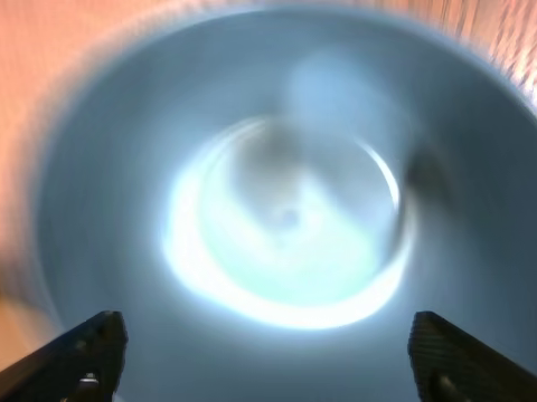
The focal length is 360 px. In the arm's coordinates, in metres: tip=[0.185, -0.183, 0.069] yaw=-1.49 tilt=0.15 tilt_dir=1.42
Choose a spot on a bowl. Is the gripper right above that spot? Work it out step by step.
Bowl: at (308, 183)
Where the gripper would land: (286, 213)
Error right in the image: about 0.009 m
Error up in the image: about 0.014 m
Image right, in the arm's axes = (cos(yaw), sin(yaw)) = (cos(-1.49), sin(-1.49)) = (0.081, -0.997)
Image up, in the arm's axes = (-sin(yaw), cos(yaw)) = (0.997, 0.081)
Move = error right * image right + error up * image up = 0.009 * (0.081, -0.997) + 0.014 * (0.997, 0.081) = (0.015, -0.008) m
New position = tip + move = (0.185, -0.183) + (0.015, -0.008) = (0.200, -0.191) m
Distance to move = sqrt(0.015^2 + (-0.008)^2) = 0.017 m
Lined up (within 0.02 m)? 0.017 < 0.02, so yes
